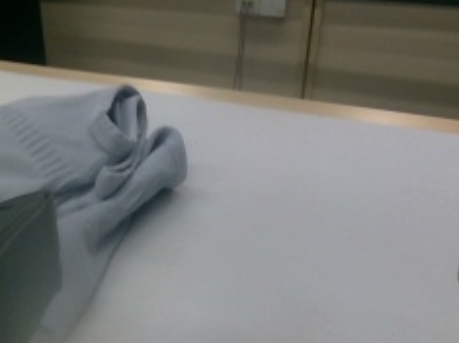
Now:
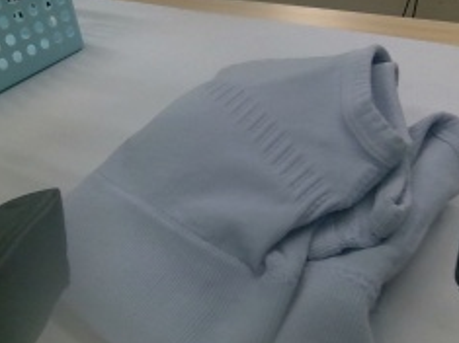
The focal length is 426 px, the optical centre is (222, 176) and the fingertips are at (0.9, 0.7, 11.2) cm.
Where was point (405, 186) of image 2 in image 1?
[127, 166]
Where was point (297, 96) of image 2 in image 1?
[59, 114]
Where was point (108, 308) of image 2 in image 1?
out of view
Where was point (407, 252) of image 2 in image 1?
[123, 206]
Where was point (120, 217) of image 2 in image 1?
out of view
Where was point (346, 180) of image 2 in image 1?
[85, 164]
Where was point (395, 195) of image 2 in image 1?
[113, 169]
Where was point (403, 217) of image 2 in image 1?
[118, 182]
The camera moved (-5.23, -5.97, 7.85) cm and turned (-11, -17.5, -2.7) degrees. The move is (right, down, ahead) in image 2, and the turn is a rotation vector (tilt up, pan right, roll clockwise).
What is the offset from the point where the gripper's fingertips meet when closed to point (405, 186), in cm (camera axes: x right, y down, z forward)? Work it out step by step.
Same point in image 1: (127, 166)
Lens distortion: small
Without the rotation = (127, 166) rotated by (11, 17.5, 2.7) degrees = (261, 82)
Disparity in x = 261 − 405 = -144 px
Pixels from centre = 261 − 222 = 39 px
Depth = (focal length × move right − pixels from centre × move ahead) ÷ disparity = (426 × (-5.23) − 39 × 7.85) ÷ (-144) = (-2227.98 − 306.15) ÷ (-144) = -2534.13 ÷ (-144) = 17.6 cm
Right of the camera = (x − centre x) × depth ÷ focal length = (405 − 222) × 17.6 ÷ 426 = 7.6 cm
Down from the camera = (y − centre y) × depth ÷ focal length = (186 − 176) × 17.6 ÷ 426 = 0.4 cm
From the fingertips = (right, down, depth) − fingertips = (7.6, 0.4, 17.6) − (0.9, 0.7, 11.2) = (6.7, -0.3, 6.4) cm
Is that point where the fingertips would close? no
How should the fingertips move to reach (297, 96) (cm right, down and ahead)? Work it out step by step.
Same point in image 1: (59, 114)
Lens distortion: small
Without the rotation = (59, 114) rotated by (11, 17.5, 2.7) degrees = (197, 29)
Disparity in x = 197 − 297 = -100 px
Pixels from centre = 197 − 222 = -25 px
Depth = (focal length × move right − pixels from centre × move ahead) ÷ disparity = (426 × (-5.23) − (-25) × 7.85) ÷ (-100) = (-2227.98 − (-196.25)) ÷ (-100) = -2031.73 ÷ (-100) = 20.3 cm
Right of the camera = (x − centre x) × depth ÷ focal length = (297 − 222) × 20.3 ÷ 426 = 3.6 cm
Down from the camera = (y − centre y) × depth ÷ focal length = (96 − 176) × 20.3 ÷ 426 = -3.8 cm
From the fingertips = (right, down, depth) − fingertips = (3.6, -3.8, 20.3) − (0.9, 0.7, 11.2) = (2.7, -4.5, 9.1) cm
Is that point where the fingertips would close? no
